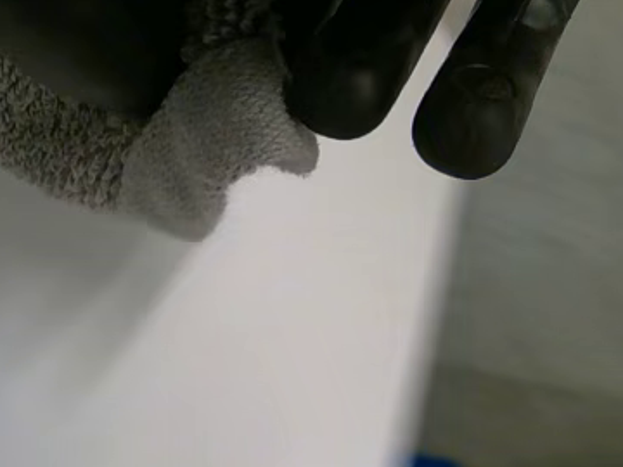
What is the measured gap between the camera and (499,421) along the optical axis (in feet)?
3.083

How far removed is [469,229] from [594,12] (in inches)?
10.27

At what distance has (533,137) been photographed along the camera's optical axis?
0.685 m

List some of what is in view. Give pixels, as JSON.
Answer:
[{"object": "towel", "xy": [51, 146]}]

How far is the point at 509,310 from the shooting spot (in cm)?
82.0

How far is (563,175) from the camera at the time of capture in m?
0.702

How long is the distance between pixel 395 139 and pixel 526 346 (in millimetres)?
497

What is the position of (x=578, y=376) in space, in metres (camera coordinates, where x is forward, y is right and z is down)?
(0.850, 0.315, 0.168)

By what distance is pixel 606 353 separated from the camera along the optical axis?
81.8 cm

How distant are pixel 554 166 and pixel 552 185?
0.89 inches

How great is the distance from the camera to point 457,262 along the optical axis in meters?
0.800

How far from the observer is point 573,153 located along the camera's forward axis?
0.684 metres

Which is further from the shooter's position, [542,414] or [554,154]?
[542,414]

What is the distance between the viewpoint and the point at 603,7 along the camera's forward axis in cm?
59.8

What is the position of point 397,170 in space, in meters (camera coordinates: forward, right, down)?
(0.429, 0.053, -0.040)

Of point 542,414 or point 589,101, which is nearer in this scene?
point 589,101

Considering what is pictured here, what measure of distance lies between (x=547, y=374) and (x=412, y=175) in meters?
0.514
